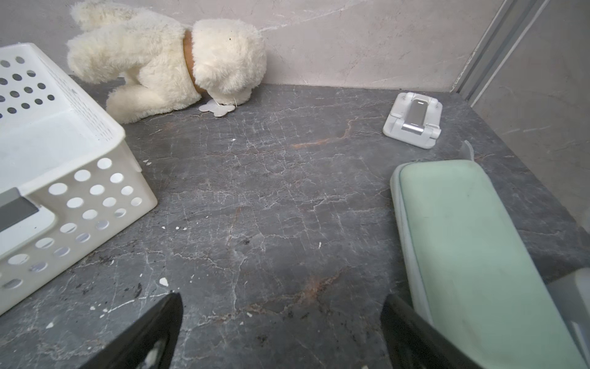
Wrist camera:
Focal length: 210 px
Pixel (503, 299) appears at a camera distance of 124mm.
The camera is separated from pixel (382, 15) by 341mm.
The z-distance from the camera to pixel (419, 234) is 157mm.
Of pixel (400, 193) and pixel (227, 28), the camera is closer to pixel (400, 193).
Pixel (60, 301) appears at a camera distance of 158mm.
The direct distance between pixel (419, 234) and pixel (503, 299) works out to 53mm.
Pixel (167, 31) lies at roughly 257mm from the camera.
